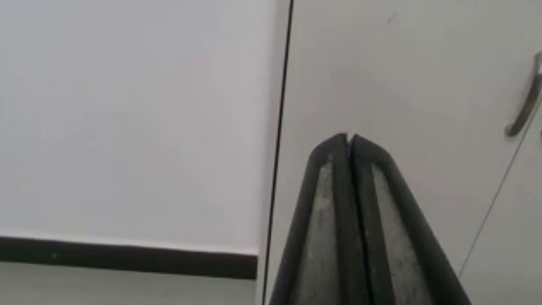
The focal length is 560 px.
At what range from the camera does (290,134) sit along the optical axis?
0.512 m

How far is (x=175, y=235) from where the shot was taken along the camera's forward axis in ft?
3.358

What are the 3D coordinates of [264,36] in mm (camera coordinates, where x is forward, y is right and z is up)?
(746, -7, 151)

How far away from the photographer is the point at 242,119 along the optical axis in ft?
2.798

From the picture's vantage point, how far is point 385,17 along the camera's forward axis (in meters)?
0.444

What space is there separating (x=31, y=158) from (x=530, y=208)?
2.441ft

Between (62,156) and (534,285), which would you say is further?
(62,156)

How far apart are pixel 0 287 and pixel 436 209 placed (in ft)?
2.691

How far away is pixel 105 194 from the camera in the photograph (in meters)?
0.965

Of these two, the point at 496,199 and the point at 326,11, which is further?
the point at 496,199

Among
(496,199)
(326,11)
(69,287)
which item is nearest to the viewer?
(326,11)

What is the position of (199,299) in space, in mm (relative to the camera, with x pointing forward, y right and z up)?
(1030, -130, -270)

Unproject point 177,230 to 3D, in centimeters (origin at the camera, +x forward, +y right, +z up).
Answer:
(101.3, -16.6, -14.0)

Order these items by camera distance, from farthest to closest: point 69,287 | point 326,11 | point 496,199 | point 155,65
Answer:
1. point 69,287
2. point 155,65
3. point 496,199
4. point 326,11

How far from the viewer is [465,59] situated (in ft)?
1.540

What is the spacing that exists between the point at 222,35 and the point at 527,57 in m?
0.419

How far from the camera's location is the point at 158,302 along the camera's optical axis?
1021mm

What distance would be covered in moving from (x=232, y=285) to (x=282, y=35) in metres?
0.705

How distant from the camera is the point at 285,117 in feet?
1.642

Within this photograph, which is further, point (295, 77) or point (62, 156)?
point (62, 156)

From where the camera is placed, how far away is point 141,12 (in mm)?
756

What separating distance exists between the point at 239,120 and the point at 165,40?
161 mm

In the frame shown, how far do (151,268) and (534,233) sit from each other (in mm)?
698
